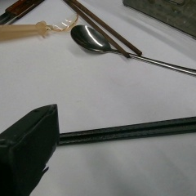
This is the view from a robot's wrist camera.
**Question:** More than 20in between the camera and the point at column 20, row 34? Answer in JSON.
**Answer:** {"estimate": false}

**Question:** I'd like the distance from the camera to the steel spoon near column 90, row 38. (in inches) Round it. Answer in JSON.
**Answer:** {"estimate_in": 8}

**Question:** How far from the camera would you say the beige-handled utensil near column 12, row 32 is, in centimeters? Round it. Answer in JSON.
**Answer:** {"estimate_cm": 25}

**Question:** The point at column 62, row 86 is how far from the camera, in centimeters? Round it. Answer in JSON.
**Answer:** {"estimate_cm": 19}

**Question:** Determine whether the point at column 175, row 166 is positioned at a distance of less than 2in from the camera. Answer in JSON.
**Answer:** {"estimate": false}

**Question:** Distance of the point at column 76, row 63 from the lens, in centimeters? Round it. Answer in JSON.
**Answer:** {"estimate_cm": 21}

